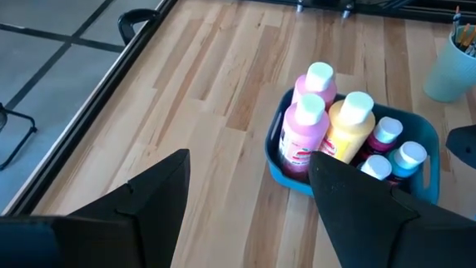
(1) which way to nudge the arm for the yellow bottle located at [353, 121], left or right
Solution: For the yellow bottle located at [353, 121], it's right.
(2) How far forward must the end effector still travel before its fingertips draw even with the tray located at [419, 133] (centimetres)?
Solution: 23.7 cm in the pointing direction.
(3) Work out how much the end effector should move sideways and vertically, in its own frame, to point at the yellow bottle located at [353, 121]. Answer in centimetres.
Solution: Move the gripper 11.8 cm right and 3.9 cm down.
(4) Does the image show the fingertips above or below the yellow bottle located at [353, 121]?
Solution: The fingertips appear below the yellow bottle located at [353, 121] in the image.
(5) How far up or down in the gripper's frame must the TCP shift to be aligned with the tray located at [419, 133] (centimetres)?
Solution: The TCP, moving up or down in the gripper's own frame to center on the tray located at [419, 133], needs to go 8.4 cm down.
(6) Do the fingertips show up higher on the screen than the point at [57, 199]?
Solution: Yes.
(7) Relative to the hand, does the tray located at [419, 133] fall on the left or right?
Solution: I'd say right.
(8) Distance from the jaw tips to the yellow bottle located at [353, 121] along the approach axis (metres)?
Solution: 0.160 m or so.
